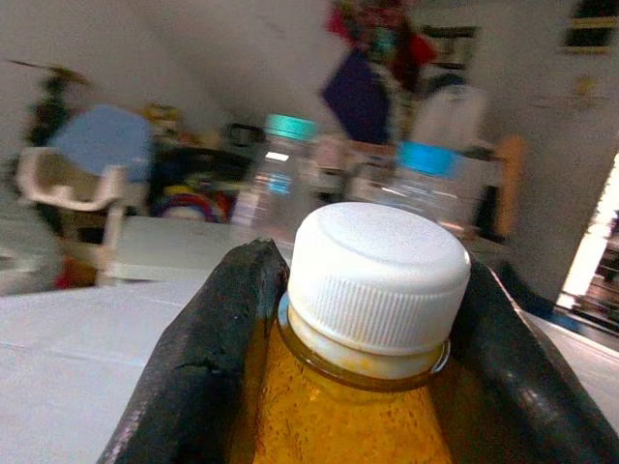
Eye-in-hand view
The width across the white cap works out to 2.8 centimetres.
